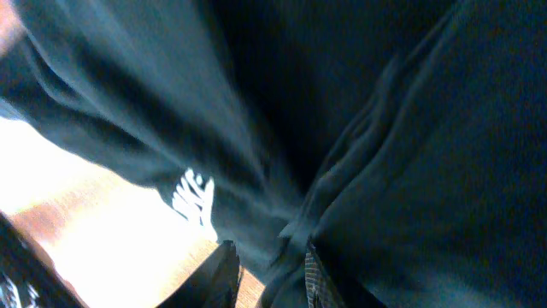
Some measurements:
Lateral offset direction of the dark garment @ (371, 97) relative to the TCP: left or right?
Right.
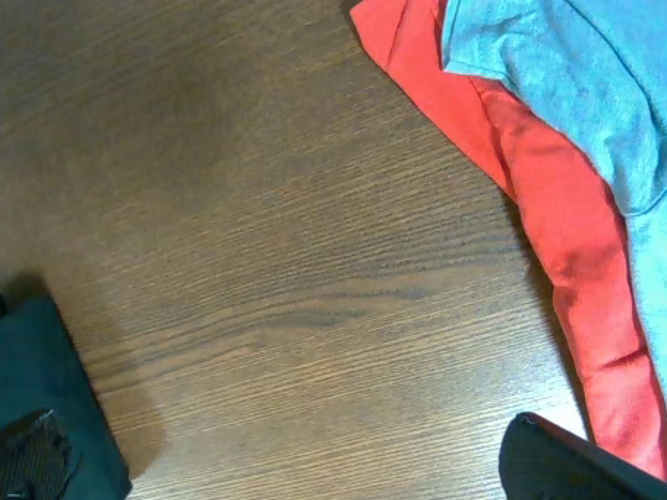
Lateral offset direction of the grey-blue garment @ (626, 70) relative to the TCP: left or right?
Right.
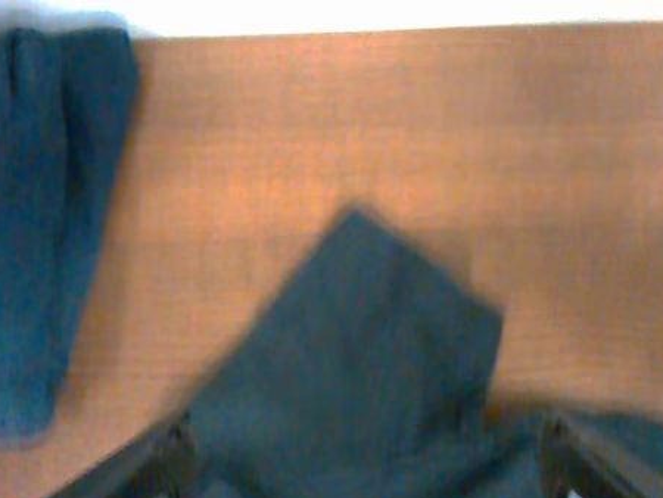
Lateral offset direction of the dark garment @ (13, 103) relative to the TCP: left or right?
Left.
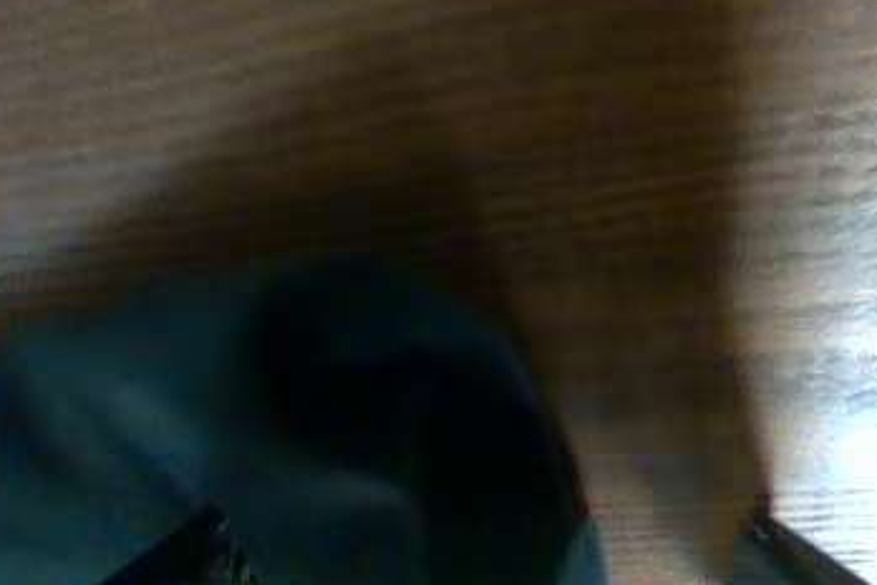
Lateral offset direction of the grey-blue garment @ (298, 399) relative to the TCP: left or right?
Left.
